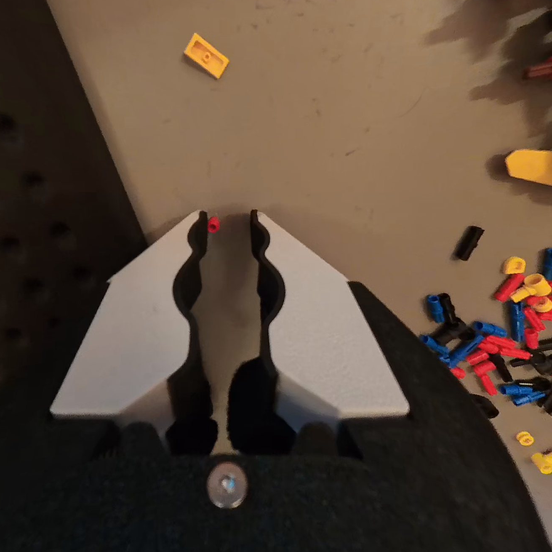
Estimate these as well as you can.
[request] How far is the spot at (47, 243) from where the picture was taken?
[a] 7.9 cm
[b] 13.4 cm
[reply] b
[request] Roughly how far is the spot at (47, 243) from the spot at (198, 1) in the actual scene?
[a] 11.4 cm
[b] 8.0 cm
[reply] a
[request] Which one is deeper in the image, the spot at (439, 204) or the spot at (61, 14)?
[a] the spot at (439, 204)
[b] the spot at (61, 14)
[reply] a
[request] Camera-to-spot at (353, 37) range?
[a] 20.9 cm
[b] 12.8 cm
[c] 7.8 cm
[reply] b
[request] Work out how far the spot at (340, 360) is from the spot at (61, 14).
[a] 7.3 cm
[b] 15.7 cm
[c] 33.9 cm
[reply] b
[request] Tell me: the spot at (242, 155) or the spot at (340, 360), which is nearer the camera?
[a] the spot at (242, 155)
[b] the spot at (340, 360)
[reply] b
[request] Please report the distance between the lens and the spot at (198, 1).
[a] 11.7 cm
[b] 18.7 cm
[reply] a
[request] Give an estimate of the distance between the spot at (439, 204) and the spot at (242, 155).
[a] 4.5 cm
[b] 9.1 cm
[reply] b
